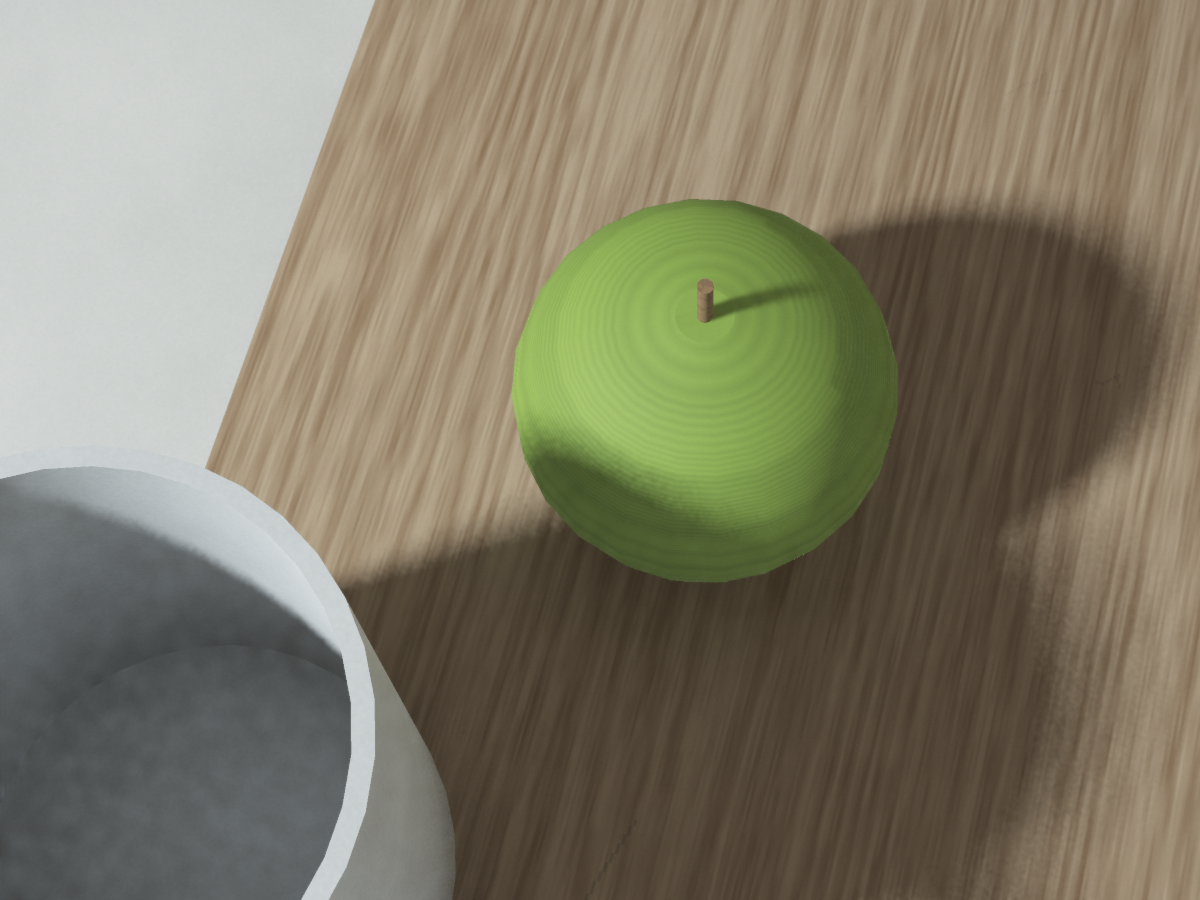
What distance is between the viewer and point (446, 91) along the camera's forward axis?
15.41 inches

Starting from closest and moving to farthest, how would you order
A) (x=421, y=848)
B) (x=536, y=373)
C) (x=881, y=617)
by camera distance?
(x=421, y=848)
(x=536, y=373)
(x=881, y=617)

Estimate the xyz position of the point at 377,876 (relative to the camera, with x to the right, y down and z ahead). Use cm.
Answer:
(-3.0, 5.7, 26.6)

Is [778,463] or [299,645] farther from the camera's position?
[299,645]

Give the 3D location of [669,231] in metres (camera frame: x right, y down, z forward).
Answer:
(0.011, -0.034, 0.317)

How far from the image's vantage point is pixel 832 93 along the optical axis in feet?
1.27

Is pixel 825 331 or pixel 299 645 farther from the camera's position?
pixel 299 645

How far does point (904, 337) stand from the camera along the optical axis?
0.37 metres

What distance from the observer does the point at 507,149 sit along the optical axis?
0.39 meters

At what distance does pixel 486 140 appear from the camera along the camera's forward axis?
0.39m

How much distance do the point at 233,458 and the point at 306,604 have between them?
0.251ft

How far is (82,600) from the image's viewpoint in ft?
1.03

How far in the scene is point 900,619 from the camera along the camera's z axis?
1.144 ft

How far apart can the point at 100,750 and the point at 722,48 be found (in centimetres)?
17.7

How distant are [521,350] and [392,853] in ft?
0.30

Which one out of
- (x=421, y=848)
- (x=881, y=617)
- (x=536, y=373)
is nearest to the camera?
(x=421, y=848)

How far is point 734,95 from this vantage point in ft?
1.27

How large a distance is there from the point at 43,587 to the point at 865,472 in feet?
0.42

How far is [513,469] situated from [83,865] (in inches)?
3.94

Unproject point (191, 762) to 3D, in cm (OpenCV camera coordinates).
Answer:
(-6.9, 5.3, 34.1)

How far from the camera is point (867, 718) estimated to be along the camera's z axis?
34.3 cm

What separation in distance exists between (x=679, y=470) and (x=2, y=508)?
0.325 feet
